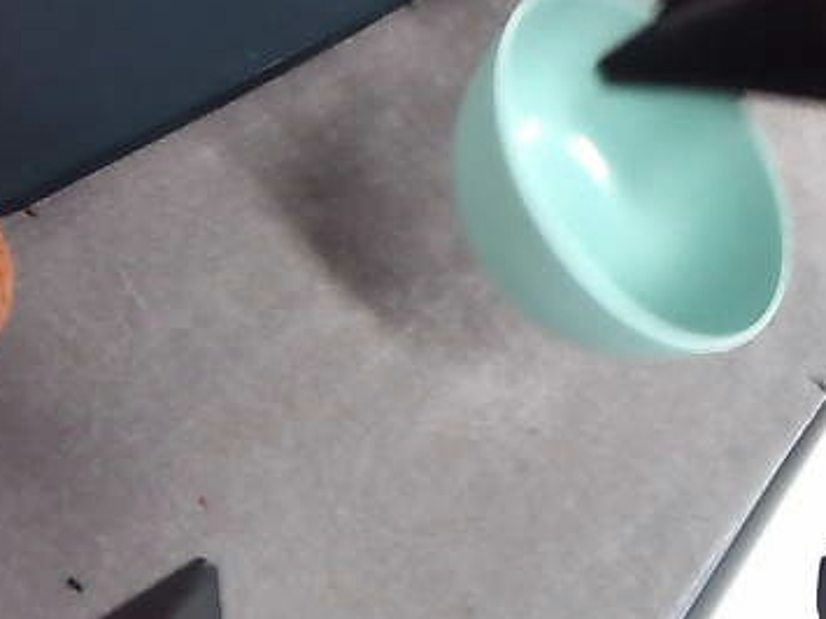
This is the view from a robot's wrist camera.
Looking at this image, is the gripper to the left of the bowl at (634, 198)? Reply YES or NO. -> YES
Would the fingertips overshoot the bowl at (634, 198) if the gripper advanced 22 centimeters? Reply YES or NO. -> NO
